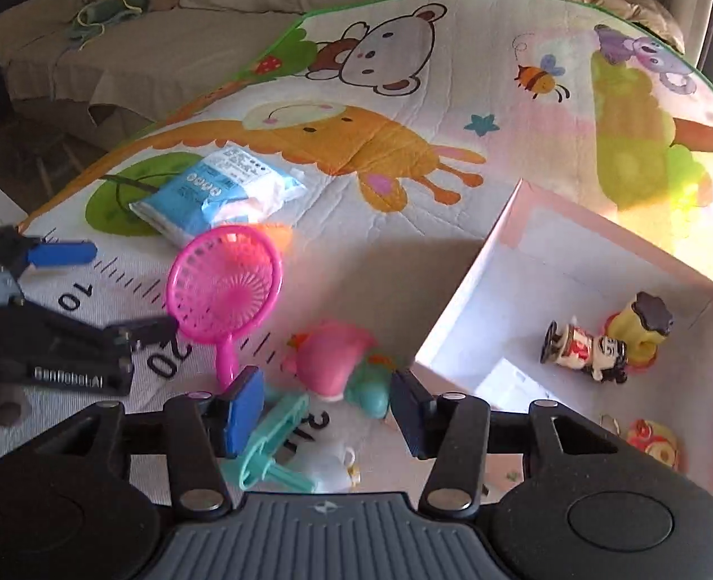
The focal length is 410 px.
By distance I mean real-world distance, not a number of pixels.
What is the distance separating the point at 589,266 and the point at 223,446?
31.3cm

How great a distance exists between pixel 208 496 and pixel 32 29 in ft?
7.76

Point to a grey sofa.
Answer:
(207, 24)

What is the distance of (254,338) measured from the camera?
0.27 metres

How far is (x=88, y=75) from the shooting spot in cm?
98.5

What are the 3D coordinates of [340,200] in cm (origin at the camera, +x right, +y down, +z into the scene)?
(-1.4, -7.9, 36.8)

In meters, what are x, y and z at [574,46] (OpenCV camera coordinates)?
(0.301, -0.321, 0.441)

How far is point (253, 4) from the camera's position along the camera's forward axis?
1.24 metres

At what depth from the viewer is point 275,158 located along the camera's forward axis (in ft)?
1.32

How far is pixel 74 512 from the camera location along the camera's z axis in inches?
1.76

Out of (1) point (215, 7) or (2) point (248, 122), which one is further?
(1) point (215, 7)

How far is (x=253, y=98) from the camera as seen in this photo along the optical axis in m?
0.53

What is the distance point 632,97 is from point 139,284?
566 mm

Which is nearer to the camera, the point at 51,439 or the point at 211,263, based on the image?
the point at 51,439

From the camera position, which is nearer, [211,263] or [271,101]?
[211,263]

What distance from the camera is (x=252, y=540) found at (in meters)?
0.05

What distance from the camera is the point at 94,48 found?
1.02m

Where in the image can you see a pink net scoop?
(223, 284)

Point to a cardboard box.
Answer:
(574, 289)

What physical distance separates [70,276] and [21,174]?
4.136 feet

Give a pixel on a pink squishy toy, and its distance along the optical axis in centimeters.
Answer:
(331, 355), 22.7 centimeters

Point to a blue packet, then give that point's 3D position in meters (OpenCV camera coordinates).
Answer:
[218, 194], at (-0.104, -0.072, 0.299)
